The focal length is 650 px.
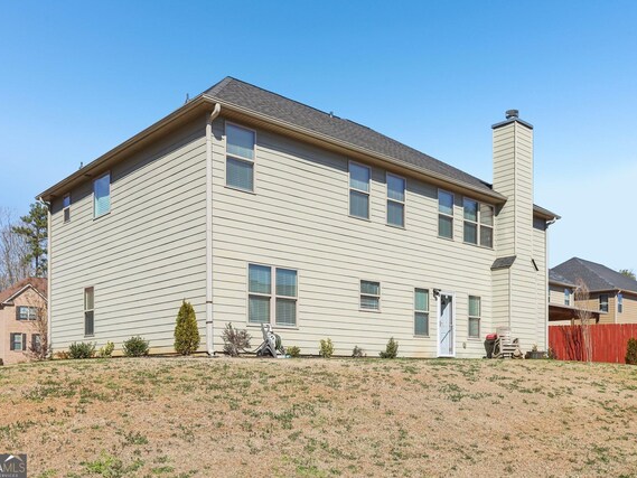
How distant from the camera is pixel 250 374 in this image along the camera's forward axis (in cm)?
1177

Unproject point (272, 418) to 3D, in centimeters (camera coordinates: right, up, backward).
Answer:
(-67, -260, -951)

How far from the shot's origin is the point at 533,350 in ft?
74.2

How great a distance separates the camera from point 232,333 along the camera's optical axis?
571 inches

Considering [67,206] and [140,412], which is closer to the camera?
[140,412]

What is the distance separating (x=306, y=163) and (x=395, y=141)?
7711mm

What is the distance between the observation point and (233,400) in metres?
10.1

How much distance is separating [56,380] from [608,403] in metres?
10.7

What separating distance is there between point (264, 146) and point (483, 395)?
304 inches

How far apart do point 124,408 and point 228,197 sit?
668 cm

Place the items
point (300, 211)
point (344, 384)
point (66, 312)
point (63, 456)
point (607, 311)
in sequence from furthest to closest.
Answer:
point (607, 311) → point (66, 312) → point (300, 211) → point (344, 384) → point (63, 456)

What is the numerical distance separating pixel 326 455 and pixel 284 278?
7.85 metres

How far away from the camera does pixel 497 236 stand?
2266cm

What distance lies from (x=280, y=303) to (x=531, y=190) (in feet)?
38.6

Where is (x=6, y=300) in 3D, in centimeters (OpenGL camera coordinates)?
(-2062, -406, -4303)

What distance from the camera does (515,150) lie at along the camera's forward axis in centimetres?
2269

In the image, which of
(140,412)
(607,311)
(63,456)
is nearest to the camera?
(63,456)

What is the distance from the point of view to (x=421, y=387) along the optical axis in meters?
12.1

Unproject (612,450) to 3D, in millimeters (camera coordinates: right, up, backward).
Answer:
(4690, -3370, -10458)

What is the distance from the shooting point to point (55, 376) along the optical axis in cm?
1108

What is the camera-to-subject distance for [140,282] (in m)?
16.8

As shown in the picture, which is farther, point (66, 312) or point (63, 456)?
point (66, 312)

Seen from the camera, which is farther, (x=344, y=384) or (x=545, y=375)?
(x=545, y=375)
